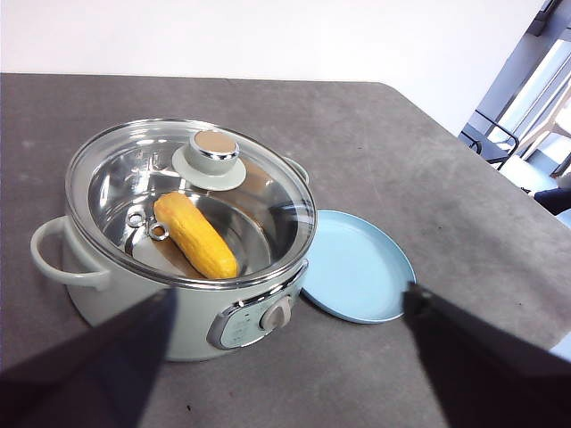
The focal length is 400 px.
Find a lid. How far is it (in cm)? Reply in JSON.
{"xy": [254, 198], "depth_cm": 50.2}
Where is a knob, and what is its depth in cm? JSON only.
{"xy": [277, 316], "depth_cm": 38.1}
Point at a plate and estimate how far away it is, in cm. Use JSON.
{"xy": [358, 276], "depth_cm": 57.6}
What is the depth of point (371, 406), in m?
0.443
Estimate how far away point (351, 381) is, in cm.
45.8
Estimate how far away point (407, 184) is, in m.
0.828
